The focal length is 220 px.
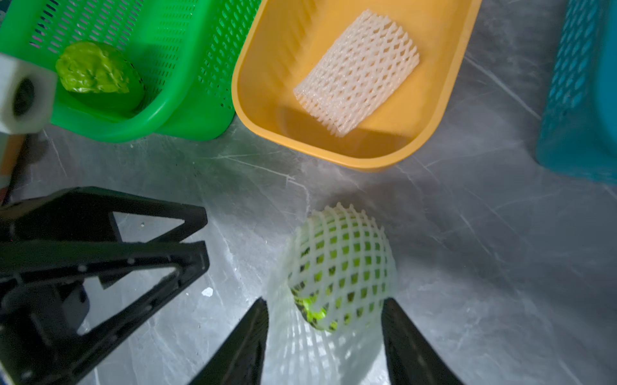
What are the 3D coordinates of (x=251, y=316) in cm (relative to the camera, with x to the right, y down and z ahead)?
(-2.6, 4.7, 8.5)

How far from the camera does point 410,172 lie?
0.640 ft

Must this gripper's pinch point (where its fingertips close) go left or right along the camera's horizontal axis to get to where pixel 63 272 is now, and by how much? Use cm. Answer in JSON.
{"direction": "left", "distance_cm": 10.8}

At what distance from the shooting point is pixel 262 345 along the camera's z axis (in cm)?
8.8

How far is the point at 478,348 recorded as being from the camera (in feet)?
0.53

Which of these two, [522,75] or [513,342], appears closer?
[513,342]

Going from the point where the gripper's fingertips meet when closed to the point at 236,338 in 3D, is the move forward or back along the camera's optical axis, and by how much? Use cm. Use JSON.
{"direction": "back", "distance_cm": 2.1}

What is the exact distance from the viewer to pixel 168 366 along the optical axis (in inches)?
8.74

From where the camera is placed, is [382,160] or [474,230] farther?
[474,230]

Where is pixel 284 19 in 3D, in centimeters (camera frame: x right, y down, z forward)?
(-3.2, -14.6, 20.1)

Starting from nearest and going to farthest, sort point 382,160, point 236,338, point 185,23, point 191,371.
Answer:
point 236,338 < point 382,160 < point 191,371 < point 185,23

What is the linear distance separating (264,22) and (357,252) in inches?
7.45

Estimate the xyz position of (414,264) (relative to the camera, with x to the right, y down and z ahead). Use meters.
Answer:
(0.081, 0.061, 0.182)

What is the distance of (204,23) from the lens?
0.16 m

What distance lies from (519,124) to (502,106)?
0.02 meters

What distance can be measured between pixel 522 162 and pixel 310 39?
0.23m

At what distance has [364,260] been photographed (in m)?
0.14

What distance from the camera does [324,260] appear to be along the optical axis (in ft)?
0.42

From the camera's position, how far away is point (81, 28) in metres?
0.27

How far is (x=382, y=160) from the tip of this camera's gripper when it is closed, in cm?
8.9

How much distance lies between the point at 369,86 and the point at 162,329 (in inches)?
12.15

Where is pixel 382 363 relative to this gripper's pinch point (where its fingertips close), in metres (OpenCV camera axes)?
(0.051, 0.083, 0.080)

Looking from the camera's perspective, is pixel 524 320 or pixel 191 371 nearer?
pixel 524 320

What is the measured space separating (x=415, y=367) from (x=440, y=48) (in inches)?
9.24

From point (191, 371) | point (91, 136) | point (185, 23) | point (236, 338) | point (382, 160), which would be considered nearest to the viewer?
point (236, 338)

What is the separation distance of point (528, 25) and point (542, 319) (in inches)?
9.00

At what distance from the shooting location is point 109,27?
28.6 centimetres
